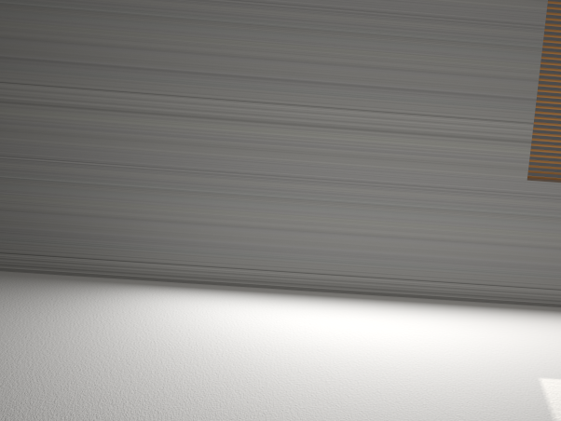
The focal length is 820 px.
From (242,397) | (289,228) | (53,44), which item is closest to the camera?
(242,397)

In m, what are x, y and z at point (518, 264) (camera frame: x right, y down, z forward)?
(1.25, 0.28, 4.42)

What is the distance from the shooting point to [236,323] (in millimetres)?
3695

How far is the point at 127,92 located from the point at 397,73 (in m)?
1.38

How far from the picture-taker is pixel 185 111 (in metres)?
4.13

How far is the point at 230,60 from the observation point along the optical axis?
411cm

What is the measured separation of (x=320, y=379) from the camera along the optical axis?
10.2 feet

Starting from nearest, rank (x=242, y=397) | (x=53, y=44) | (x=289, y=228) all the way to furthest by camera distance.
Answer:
(x=242, y=397) → (x=53, y=44) → (x=289, y=228)

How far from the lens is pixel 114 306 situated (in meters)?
3.78

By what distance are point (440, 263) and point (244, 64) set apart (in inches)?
57.4

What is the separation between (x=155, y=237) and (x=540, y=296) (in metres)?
2.06

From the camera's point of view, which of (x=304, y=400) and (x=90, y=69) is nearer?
(x=304, y=400)

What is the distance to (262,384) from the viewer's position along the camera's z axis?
9.93ft

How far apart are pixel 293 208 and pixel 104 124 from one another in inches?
41.4

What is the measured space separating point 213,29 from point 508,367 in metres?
2.09

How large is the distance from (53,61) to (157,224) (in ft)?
3.19

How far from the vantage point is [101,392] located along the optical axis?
2817 mm

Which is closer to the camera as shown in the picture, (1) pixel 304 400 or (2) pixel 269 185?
(1) pixel 304 400

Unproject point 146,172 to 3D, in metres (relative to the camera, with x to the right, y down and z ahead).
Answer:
(-0.68, -0.19, 4.17)

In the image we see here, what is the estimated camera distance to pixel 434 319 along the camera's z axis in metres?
4.05

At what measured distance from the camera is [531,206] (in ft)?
14.3

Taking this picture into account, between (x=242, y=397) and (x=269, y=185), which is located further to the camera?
(x=269, y=185)

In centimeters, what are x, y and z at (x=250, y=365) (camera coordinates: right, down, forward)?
(-12, 59, 320)
